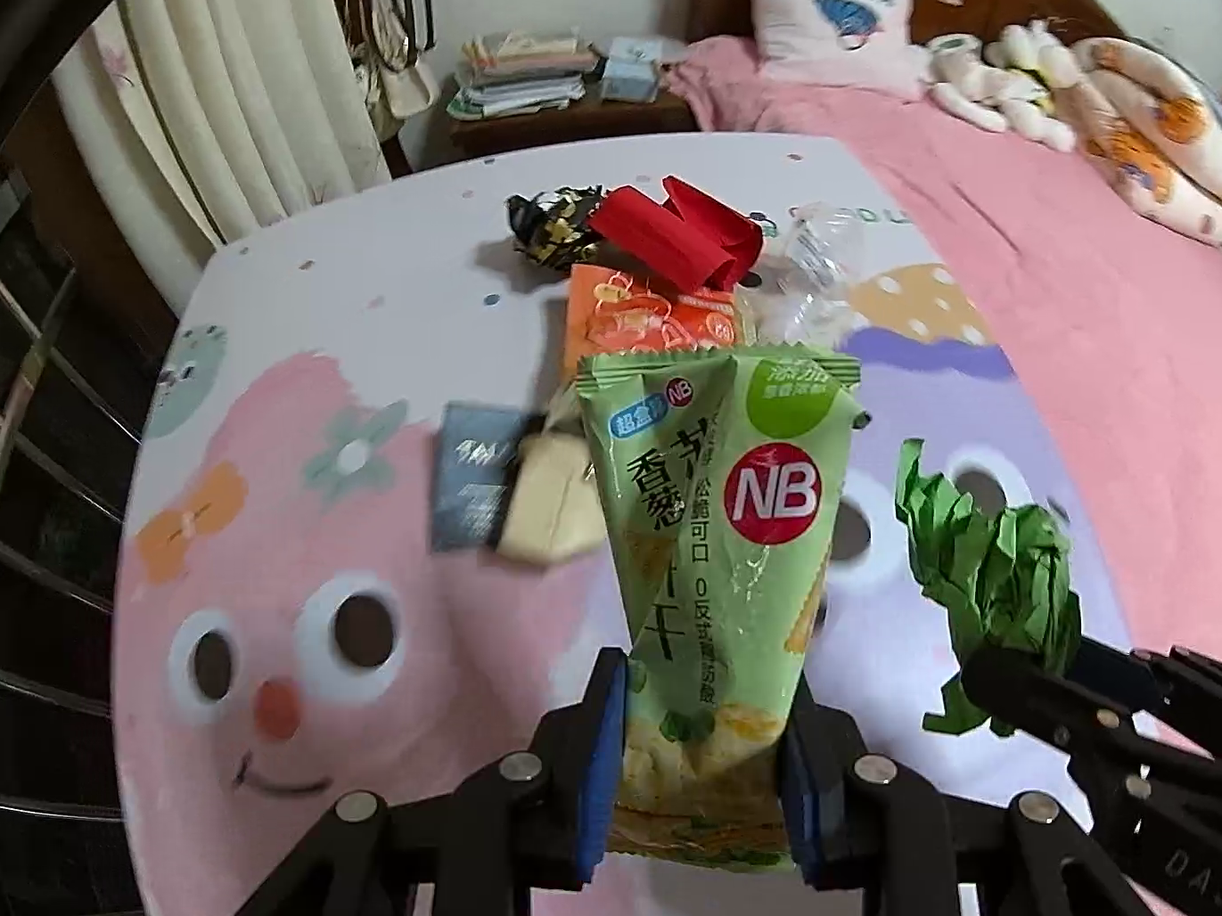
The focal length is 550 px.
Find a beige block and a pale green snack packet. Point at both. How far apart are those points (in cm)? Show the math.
Beige block: at (548, 505), depth ≈ 24.3 cm
Pale green snack packet: at (722, 568), depth ≈ 9.3 cm
Difference in the image plane ≈ 7.1 cm
Depth difference = 24.3 - 9.3 = 15.0 cm
Total distance = sqrt(difference in the image plane^2 + depth difference^2) = sqrt(7.1^2 + 15.0^2) = 16.6 cm
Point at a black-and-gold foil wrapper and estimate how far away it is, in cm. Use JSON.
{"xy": [548, 216], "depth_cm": 28.6}
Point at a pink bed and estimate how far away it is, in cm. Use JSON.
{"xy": [1091, 281], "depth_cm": 64.5}
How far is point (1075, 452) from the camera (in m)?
0.489
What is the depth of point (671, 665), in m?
0.097
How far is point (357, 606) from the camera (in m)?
0.241
